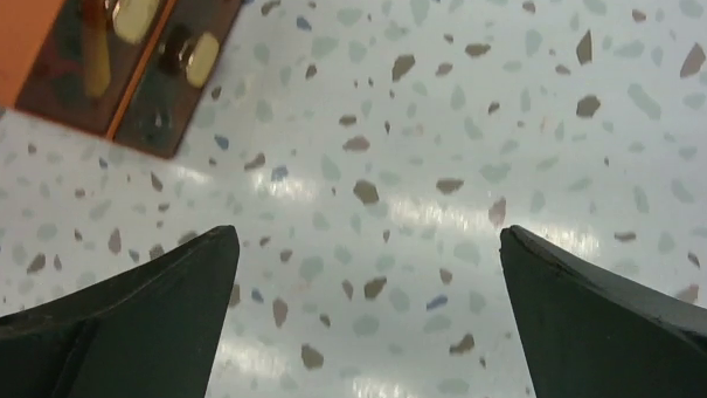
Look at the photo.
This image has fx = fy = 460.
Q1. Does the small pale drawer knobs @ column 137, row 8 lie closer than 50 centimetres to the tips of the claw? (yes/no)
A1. yes

